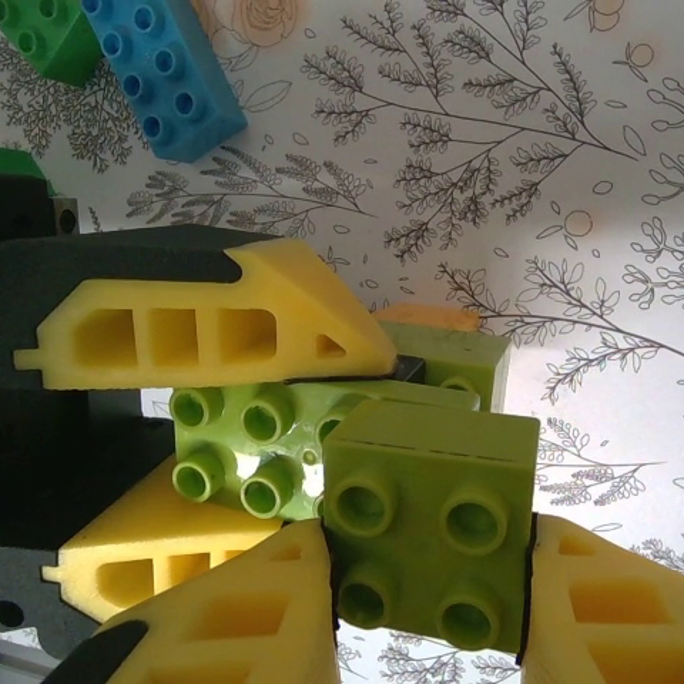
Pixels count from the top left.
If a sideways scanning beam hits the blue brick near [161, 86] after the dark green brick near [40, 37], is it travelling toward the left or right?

Right

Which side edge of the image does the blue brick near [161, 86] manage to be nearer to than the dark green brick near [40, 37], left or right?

Right

